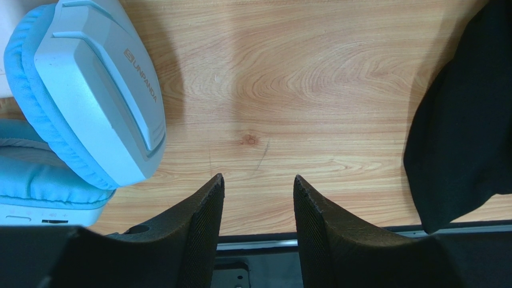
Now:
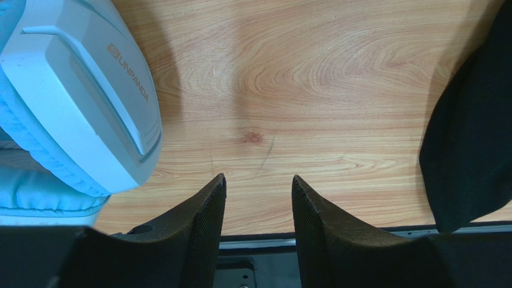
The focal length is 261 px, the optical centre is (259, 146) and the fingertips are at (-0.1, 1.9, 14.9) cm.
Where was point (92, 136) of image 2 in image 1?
[108, 129]
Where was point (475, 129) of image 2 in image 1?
[451, 133]
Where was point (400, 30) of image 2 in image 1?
[382, 44]
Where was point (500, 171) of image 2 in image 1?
[475, 171]
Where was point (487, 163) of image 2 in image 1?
[464, 165]
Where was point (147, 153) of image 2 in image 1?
[154, 149]
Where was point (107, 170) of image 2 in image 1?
[118, 162]
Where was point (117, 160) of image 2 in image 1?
[128, 153]
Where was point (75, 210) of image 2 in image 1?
[83, 202]
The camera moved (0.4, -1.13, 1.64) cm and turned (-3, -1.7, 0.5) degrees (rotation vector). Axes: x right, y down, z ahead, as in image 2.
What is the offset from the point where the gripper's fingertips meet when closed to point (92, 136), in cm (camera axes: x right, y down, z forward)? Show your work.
Match in image 1: (108, 129)
Lens distortion: small
Without the rotation = (108, 129) rotated by (3, 1.7, -0.5) degrees = (117, 117)
Shift in x = 117 - 92 = 25 px
Pixels from centre = 117 - 259 = -142 px
Depth = (focal length · move right - pixels from centre · move ahead) / shift = (261 · 0.4 - (-142) · 1.64) / 25 = (104.4 - (-232.88)) / 25 = 337.28 / 25 = 13.5 cm
Right of the camera ≈ -8.8 cm
Down from the camera ≈ -0.5 cm
From the fingertips = (right, down, depth) - fingertips = (-8.8, -0.5, 13.5) - (-0.1, 1.9, 14.9) = (-8.7, -2.4, -1.4) cm
Would the fingertips close on that exact spot? no
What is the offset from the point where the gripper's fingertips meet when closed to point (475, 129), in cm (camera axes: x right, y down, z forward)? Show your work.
Match in image 1: (451, 133)
Lens distortion: small
Without the rotation = (451, 133) rotated by (3, 1.7, -0.5) degrees = (464, 117)
Shift in y = 117 - 129 = -12 px
Pixels from centre = 117 - 146 = -29 px
Depth = (focal length · move down - pixels from centre · move ahead) / shift = (261 · (-1.13) - (-29) · 1.64) / (-12) = (-294.93 - (-47.56)) / (-12) = -247.37 / (-12) = 20.6 cm
Right of the camera ≈ 17.3 cm
Down from the camera ≈ -1.4 cm
From the fingertips = (right, down, depth) - fingertips = (17.3, -1.4, 20.6) - (-0.1, 1.9, 14.9) = (17.4, -3.3, 5.7) cm
Would the fingertips close on that exact spot? no
